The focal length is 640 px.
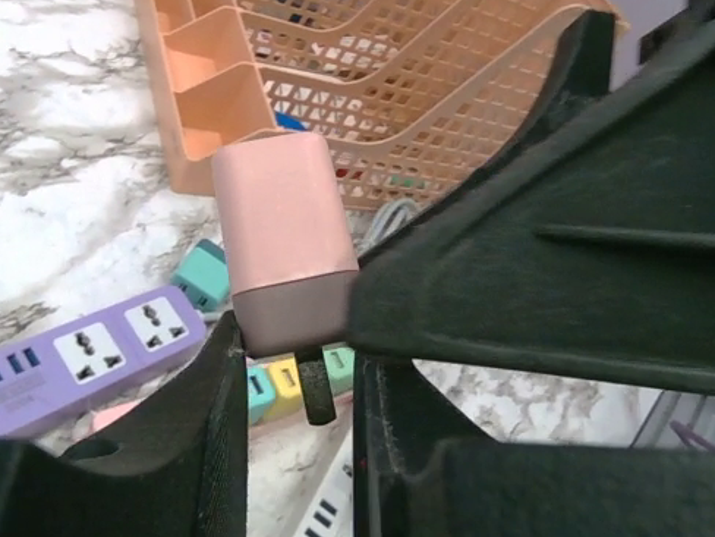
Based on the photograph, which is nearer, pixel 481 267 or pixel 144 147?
pixel 481 267

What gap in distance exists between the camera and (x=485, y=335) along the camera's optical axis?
4.24 inches

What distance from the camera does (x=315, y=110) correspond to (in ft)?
2.086

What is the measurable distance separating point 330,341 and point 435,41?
21.02 inches

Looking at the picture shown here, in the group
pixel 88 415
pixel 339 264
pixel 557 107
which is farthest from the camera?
pixel 88 415

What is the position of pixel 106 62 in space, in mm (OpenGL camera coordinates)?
(-240, 196, -589)

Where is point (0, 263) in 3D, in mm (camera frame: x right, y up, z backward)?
(-244, 3, -424)

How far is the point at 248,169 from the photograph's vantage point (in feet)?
0.430

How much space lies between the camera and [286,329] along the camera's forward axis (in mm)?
124

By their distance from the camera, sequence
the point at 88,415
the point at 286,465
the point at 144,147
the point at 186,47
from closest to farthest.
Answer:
the point at 286,465, the point at 88,415, the point at 144,147, the point at 186,47

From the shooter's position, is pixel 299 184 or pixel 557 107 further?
pixel 557 107

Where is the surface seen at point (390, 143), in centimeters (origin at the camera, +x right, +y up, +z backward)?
(3.0, 11.5, -58.2)

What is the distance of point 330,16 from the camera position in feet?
2.407

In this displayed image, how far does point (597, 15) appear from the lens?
187mm

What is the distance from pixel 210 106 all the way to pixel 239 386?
0.520 m

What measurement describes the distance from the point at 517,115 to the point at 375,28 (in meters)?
0.187

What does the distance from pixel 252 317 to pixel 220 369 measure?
0.080 feet

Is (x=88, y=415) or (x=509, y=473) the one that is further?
(x=88, y=415)

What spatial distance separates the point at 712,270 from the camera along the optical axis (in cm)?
11.0

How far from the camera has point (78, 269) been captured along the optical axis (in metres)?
0.453

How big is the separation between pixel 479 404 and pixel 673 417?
11.22 inches

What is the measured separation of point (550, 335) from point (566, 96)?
0.326 ft

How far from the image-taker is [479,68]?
642 mm
